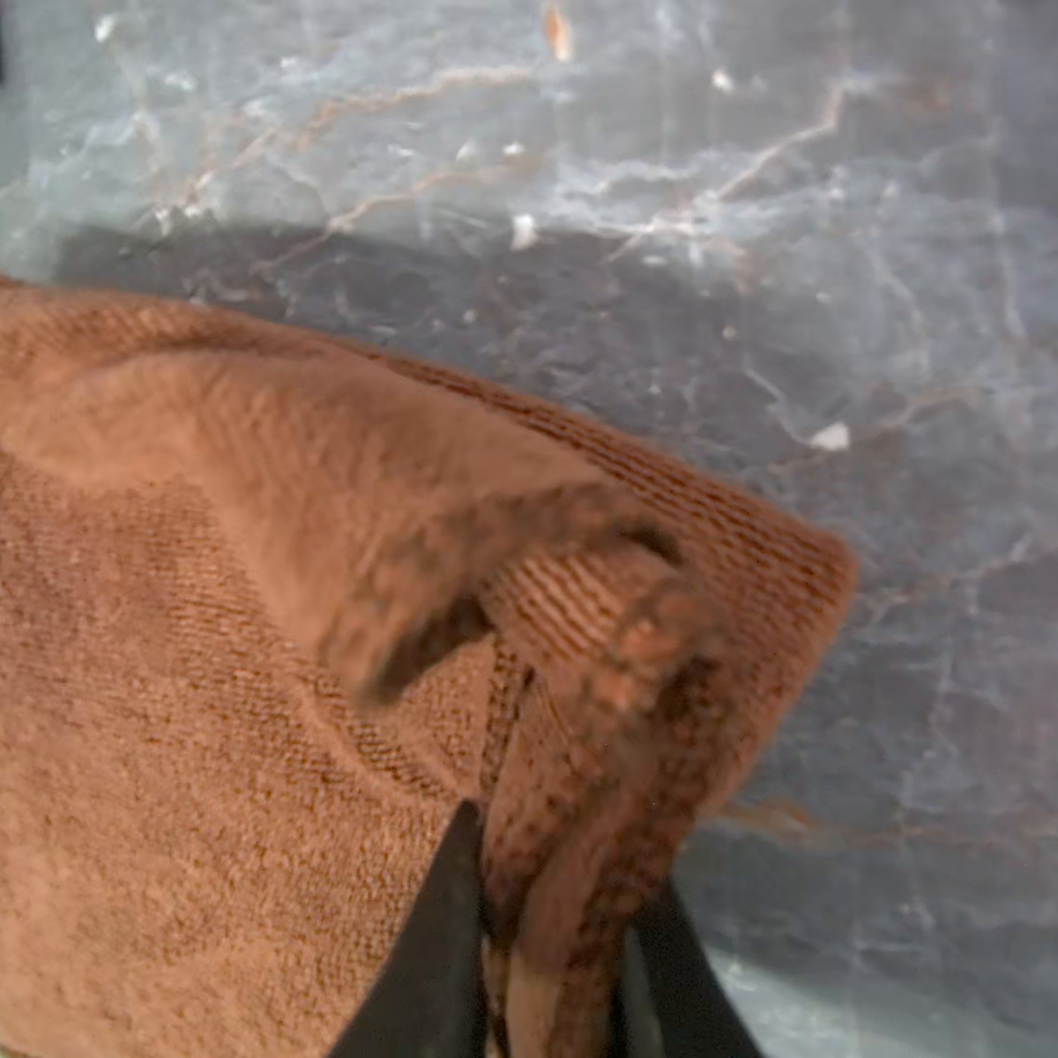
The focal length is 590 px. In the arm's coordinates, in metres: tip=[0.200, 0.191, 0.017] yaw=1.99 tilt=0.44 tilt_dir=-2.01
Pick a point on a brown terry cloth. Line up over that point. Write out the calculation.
Brown terry cloth: pixel (205, 843)
Going straight down, the gripper lands at: (547, 855)
Error right in the picture: about -0.072 m
Error up in the picture: about -0.015 m, ignoring height (the point only appears above the landing spot because of the viewpoint)
Picture right, in the arm's axes = (cos(yaw), sin(yaw)) = (cos(1.99), sin(1.99)) = (-0.407, 0.913)
Picture up, in the arm's axes = (-sin(yaw), cos(yaw)) = (-0.913, -0.407)
Move = error right * picture right + error up * picture up = -0.072 * (-0.407, 0.913) + (-0.015) * (-0.913, -0.407) = (0.043, -0.060) m
Goal = tip + move = (0.200, 0.191) + (0.043, -0.060) = (0.243, 0.131) m
Distance to move = sqrt(0.043^2 + (-0.060)^2) = 0.074 m
Lined up before moving (within 0.02 m)? 0.074 >= 0.02, so no
